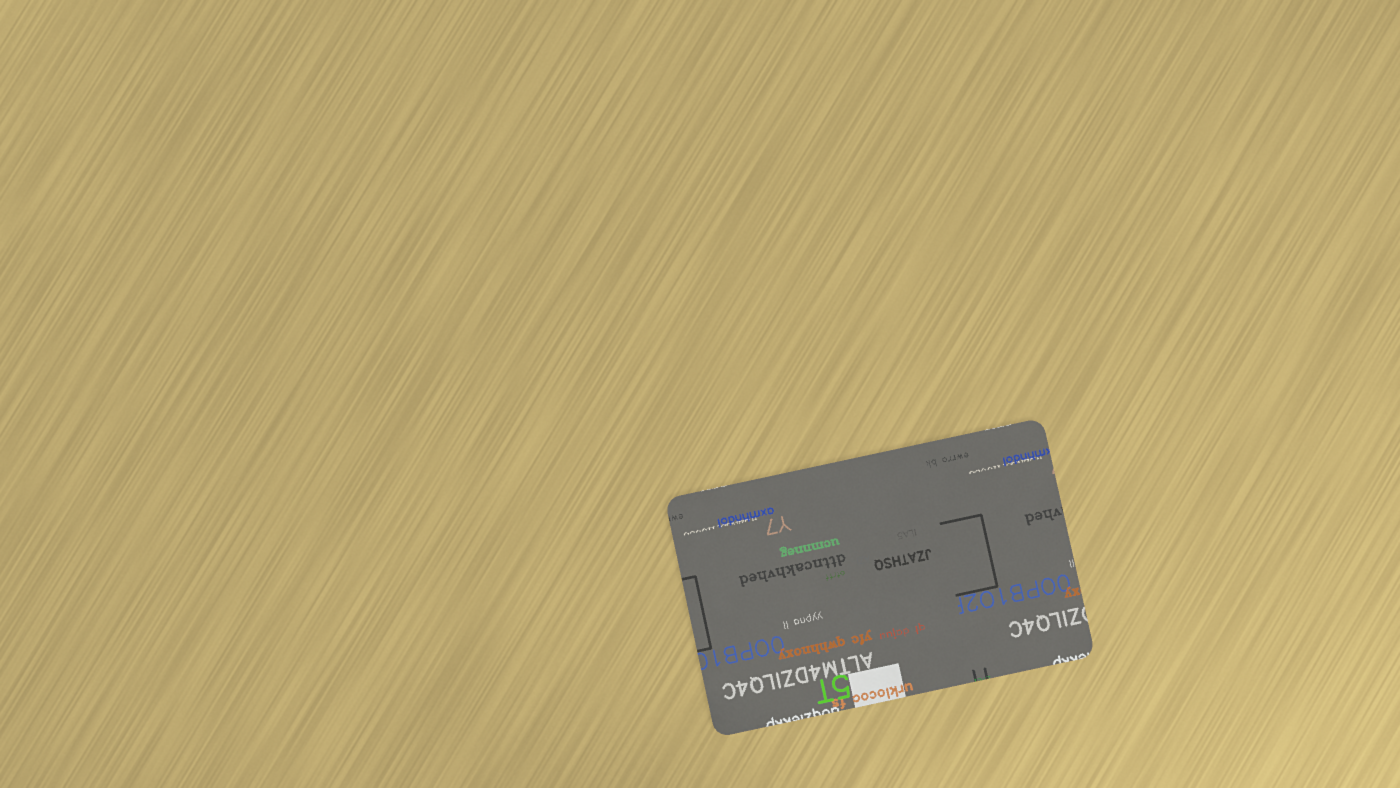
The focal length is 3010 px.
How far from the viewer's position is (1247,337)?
673 mm

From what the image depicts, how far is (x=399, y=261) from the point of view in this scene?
26.54 inches

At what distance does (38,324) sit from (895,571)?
19.9cm

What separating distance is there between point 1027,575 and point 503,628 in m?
0.117

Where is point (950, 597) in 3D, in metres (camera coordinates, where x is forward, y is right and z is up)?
(0.667, 0.056, -0.045)

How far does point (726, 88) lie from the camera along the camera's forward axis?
677mm

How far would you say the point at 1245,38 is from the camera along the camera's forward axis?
0.678 metres

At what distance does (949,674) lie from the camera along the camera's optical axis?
0.666m

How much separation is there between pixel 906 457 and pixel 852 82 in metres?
0.085

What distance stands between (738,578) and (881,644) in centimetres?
3.5

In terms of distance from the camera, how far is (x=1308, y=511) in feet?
2.197

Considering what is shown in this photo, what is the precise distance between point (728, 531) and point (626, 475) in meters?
0.026

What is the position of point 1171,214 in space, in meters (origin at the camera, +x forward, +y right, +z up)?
(0.675, 0.106, 0.040)

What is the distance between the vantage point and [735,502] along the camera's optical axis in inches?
26.34

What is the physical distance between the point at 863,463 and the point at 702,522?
0.038m

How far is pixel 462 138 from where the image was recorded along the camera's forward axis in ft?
2.218

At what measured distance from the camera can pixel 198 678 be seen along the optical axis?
2.188 feet

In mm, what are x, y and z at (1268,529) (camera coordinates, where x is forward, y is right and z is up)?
(669, 126, -30)
